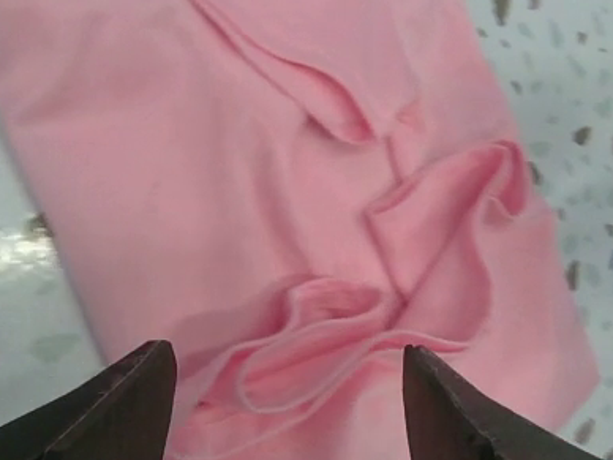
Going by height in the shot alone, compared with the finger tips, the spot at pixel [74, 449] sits lower.
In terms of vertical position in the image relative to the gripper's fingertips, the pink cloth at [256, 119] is further up.
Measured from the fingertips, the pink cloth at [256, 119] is 15 centimeters away.
